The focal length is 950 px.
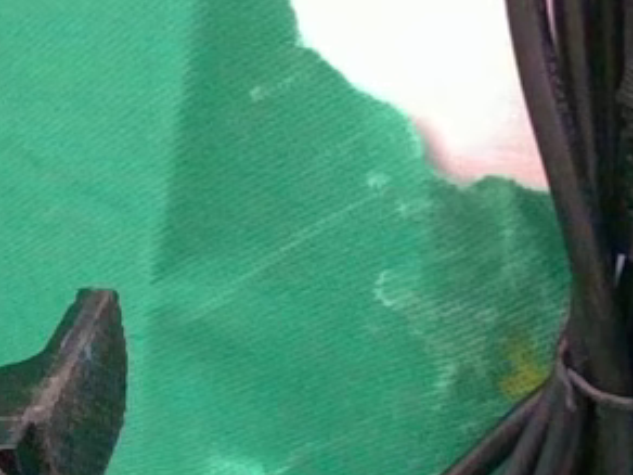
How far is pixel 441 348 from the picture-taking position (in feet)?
0.631

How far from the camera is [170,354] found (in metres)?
0.231

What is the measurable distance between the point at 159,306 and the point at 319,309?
4.5cm

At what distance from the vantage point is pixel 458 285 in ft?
0.616

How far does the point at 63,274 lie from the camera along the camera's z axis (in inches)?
9.52

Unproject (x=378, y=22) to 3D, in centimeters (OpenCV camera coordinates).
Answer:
(1.2, -4.1, 18.4)

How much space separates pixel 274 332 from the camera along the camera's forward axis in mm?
214

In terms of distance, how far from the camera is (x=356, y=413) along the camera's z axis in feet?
0.680

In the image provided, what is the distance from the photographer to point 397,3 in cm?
18.1

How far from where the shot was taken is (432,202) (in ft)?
0.615

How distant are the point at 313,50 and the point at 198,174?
0.135 ft

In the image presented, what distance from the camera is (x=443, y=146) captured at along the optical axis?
18.5 cm

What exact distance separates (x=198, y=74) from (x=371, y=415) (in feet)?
0.271

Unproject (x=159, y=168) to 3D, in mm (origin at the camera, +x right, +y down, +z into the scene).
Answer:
(-35, -16, 218)

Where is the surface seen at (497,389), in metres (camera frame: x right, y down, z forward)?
(0.037, 0.031, 0.189)
